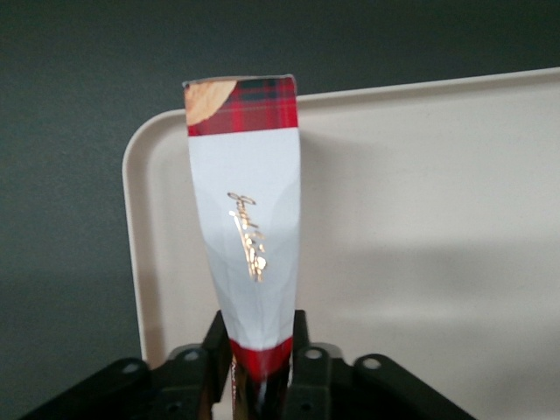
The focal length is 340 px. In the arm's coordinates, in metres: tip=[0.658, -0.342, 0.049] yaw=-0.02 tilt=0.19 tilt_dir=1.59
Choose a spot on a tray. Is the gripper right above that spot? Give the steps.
Tray: pixel (430, 179)
Going straight down, the gripper lands at: (257, 323)
Error right in the picture ≈ 0.102 m
Error up in the picture ≈ 0.073 m
Picture right, in the arm's axes = (cos(yaw), sin(yaw)) = (cos(-0.02), sin(-0.02)) = (1.000, -0.020)
Picture up, in the arm's axes = (-sin(yaw), cos(yaw)) = (0.020, 1.000)
Move = error right × picture right + error up × picture up = 0.102 × (1.000, -0.020) + 0.073 × (0.020, 1.000) = (0.103, 0.071) m
Target = tip + move = (0.658, -0.342) + (0.103, 0.071) = (0.761, -0.271) m
Distance to move = √(0.103² + 0.071²) = 0.125 m
Lined up (within 0.02 m)? 0.125 ≥ 0.02, so no
